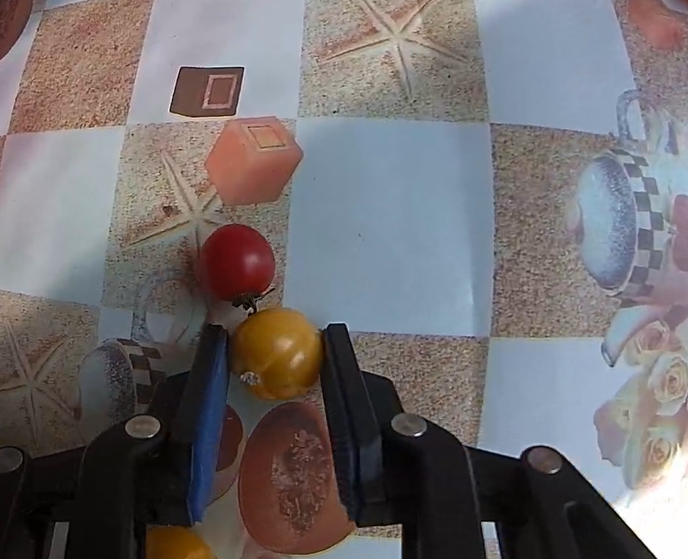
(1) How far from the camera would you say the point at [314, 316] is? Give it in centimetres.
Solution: The distance from the camera to the point at [314, 316] is 13.7 cm.
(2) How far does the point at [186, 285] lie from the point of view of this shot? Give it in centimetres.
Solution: From the viewpoint of this photo, the point at [186, 285] is 14.0 cm away.
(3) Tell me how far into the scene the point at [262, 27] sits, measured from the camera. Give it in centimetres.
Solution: The point at [262, 27] has a depth from the camera of 14.5 cm.
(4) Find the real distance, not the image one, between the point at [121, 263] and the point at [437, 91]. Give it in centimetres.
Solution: The segment joining the point at [121, 263] and the point at [437, 91] has a length of 12.1 cm.
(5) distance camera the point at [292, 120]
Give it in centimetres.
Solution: As far as I can tell, the point at [292, 120] is 14.2 cm from the camera.
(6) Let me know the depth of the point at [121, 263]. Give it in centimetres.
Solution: In this image, the depth of the point at [121, 263] is roughly 14.2 cm.
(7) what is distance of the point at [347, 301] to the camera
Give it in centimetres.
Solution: The distance between the lens and the point at [347, 301] is 13.7 cm.
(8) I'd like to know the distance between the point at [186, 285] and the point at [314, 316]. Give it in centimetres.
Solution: The distance from the point at [186, 285] to the point at [314, 316] is 4.2 cm.
